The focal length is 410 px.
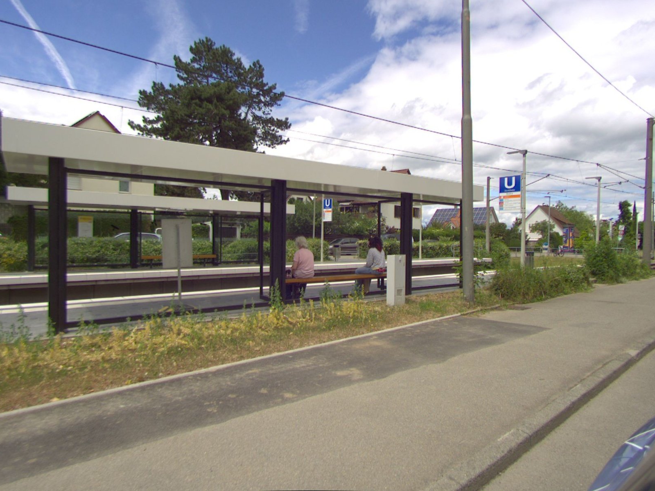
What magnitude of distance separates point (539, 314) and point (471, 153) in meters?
3.54

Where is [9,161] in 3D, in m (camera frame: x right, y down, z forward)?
(-4.70, -1.20, 5.80)

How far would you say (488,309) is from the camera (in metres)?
9.03

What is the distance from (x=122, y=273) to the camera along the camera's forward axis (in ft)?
46.0

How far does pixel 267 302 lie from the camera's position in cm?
758

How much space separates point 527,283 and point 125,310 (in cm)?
957

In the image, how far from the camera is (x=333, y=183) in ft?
27.3

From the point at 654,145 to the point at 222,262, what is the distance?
25.6 metres

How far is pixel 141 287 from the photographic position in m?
15.1

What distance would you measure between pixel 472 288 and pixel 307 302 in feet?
12.1

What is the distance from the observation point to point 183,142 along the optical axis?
6.31 m

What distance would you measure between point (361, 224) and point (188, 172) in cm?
3188

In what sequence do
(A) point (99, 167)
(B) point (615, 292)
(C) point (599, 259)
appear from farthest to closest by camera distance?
(C) point (599, 259) → (B) point (615, 292) → (A) point (99, 167)

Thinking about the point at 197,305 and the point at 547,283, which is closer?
the point at 197,305

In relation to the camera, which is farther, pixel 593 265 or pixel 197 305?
pixel 593 265

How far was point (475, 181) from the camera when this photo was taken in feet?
36.5

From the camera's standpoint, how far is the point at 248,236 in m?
36.3

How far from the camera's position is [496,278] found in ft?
35.8

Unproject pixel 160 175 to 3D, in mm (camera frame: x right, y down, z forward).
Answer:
(-2619, -1051, 6260)

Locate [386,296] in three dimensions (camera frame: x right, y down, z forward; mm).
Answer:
(1316, 1102, 9252)

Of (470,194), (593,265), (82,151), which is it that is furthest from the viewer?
(593,265)

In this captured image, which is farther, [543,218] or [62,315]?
[543,218]

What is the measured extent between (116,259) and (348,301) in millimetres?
12794
